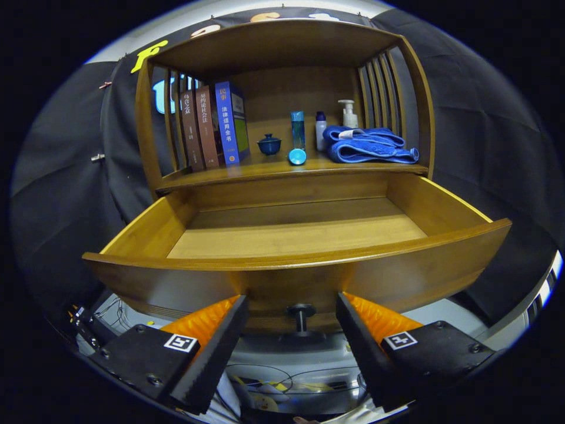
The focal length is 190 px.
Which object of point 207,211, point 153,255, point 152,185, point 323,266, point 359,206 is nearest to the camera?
point 323,266

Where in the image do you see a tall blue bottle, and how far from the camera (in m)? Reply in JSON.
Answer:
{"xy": [297, 131], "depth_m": 0.502}

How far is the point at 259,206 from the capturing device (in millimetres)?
465

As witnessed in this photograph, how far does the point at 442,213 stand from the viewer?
23.1 cm

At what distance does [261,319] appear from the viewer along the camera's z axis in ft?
0.48

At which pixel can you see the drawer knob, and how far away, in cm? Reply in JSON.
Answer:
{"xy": [300, 312], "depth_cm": 12.9}

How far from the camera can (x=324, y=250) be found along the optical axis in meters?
0.30

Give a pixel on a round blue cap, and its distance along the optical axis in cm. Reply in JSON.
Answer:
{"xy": [297, 157], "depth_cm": 33.7}

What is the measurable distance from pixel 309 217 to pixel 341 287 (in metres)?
0.27

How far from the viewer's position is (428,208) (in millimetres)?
271

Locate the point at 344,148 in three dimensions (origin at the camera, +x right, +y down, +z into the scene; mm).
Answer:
(114, -138, 330)

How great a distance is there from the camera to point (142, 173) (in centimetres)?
97.5

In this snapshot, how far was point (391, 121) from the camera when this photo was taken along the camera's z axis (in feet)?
1.24

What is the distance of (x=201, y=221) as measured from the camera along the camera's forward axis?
0.43 metres

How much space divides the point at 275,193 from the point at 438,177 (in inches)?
33.17

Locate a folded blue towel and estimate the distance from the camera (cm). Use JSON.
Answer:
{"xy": [368, 148], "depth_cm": 31.9}

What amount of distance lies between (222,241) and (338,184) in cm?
29.5

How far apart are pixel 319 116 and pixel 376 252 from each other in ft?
1.67

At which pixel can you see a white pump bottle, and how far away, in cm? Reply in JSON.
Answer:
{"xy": [348, 113], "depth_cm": 47.1}

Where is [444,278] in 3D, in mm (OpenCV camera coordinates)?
(158, 73, 127)

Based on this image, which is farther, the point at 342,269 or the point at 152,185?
the point at 152,185

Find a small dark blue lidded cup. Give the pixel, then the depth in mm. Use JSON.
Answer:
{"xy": [269, 144], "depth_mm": 505}
